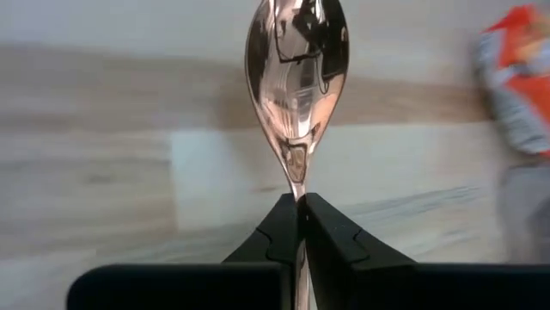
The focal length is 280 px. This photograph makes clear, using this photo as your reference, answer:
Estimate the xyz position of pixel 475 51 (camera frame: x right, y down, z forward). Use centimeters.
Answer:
(15.2, -8.1, 21.0)

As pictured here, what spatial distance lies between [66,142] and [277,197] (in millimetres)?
91

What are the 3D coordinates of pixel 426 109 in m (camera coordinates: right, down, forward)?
(0.098, -0.031, 0.182)

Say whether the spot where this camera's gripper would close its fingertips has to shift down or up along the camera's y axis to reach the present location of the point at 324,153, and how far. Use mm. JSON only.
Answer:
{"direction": "up", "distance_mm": 21}

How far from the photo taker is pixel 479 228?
7.18 inches

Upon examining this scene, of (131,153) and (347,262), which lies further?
(131,153)

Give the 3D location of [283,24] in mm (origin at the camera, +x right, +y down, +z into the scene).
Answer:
(2, -48, 101)

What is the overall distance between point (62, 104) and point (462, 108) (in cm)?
23.3

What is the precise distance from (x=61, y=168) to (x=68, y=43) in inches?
2.05

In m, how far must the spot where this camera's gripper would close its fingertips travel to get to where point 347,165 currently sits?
0.054

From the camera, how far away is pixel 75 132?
0.110m

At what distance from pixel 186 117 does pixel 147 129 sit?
0.018 meters

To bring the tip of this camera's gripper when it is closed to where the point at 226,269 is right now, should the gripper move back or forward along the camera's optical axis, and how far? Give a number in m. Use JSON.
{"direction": "back", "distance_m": 0.075}

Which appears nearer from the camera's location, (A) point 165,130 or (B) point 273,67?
(B) point 273,67

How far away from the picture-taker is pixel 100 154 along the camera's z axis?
0.112 metres

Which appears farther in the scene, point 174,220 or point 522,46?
point 522,46

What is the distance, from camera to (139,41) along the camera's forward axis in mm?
124

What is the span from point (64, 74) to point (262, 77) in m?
0.082

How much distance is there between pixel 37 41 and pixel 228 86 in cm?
7.8

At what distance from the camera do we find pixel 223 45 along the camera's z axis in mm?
138

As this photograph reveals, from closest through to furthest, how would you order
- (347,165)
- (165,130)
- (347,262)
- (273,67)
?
(347,262) < (273,67) < (165,130) < (347,165)

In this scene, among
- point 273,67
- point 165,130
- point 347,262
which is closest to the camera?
point 347,262

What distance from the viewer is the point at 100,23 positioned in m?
0.120

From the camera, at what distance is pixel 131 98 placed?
0.120 m

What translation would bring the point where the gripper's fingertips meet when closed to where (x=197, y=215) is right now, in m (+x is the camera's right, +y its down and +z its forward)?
(-0.045, 0.006, 0.012)

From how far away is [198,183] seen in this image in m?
0.124

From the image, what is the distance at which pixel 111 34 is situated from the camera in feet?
0.396
